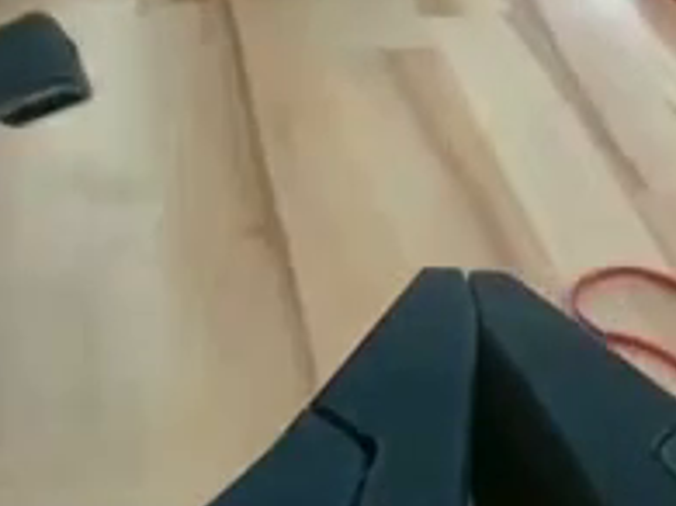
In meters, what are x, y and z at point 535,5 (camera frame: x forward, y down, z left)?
(0.567, -0.128, -0.102)

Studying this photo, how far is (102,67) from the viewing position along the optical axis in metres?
0.502

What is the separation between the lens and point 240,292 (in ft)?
1.276

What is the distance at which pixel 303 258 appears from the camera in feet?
1.322

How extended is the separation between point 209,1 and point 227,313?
0.759ft

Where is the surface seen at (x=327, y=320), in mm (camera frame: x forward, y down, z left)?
(379, 22, 3)

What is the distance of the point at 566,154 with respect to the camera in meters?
0.459

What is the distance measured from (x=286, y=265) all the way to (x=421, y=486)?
13.24 inches

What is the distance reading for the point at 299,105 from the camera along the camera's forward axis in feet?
1.589

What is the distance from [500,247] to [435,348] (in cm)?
33.0

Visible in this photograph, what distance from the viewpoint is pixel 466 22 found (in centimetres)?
54.7

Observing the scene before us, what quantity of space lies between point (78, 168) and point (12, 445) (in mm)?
140

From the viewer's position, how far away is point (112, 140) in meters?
0.458

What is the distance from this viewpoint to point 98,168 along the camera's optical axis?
0.443m

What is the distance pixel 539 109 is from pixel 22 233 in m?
0.224

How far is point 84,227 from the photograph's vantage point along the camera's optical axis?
1.357 ft

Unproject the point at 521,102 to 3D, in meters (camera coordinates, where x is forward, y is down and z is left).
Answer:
(0.490, -0.067, -0.081)

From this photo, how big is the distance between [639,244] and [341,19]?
0.205 meters
